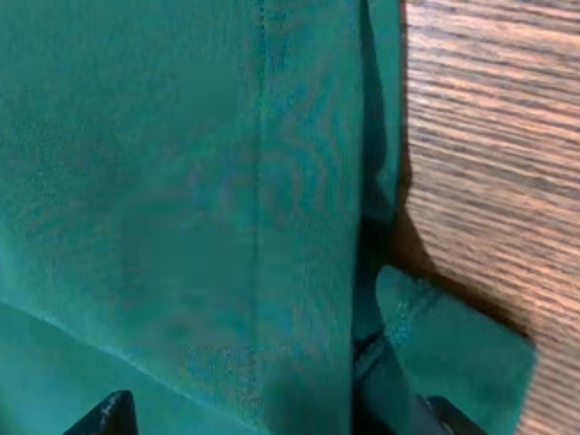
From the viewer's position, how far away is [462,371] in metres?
0.107

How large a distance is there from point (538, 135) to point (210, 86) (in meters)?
0.063

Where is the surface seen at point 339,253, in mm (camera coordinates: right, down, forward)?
(9, 7, 110)

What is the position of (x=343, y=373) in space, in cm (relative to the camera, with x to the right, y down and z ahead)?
(1.0, 3.0, 11.1)

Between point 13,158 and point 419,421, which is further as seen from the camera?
point 13,158

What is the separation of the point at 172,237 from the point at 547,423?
8.4 cm

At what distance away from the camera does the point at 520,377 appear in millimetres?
107

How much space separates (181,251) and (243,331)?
2.1 centimetres

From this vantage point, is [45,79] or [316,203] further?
[45,79]

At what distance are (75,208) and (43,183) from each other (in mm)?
10

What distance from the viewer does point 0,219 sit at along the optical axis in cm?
13.2

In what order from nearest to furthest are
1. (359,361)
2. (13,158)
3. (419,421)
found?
(419,421) → (359,361) → (13,158)

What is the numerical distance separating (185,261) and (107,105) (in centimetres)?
3.8

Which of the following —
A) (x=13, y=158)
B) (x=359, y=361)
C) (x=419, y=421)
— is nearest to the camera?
(x=419, y=421)

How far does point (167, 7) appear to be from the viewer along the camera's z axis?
4.61 inches

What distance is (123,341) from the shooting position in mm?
123

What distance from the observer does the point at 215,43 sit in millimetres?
114

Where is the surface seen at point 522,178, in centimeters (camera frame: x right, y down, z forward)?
(4.2, -0.7, 10.3)

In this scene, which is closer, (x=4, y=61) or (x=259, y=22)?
(x=259, y=22)

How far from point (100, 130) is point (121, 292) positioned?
3.6cm

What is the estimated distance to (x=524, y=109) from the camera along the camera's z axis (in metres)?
0.100

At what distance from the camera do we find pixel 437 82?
0.107m

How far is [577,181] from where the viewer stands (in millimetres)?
99
